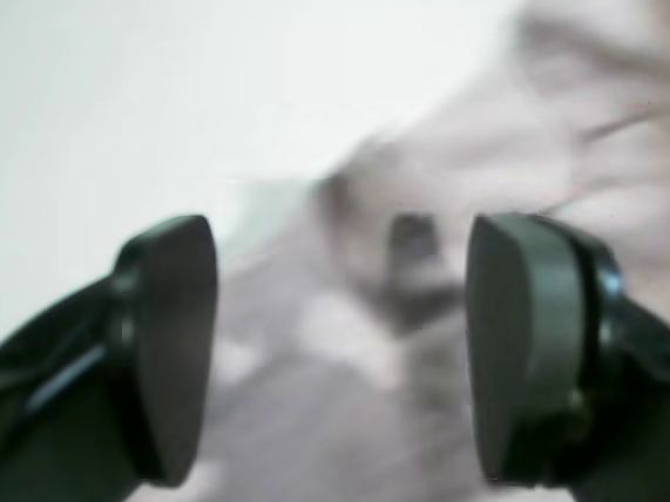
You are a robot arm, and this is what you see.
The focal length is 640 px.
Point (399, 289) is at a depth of 23 cm.
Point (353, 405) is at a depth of 22 cm.
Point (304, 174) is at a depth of 24 cm.
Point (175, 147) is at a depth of 25 cm.
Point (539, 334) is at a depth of 8 cm.
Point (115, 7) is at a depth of 26 cm.
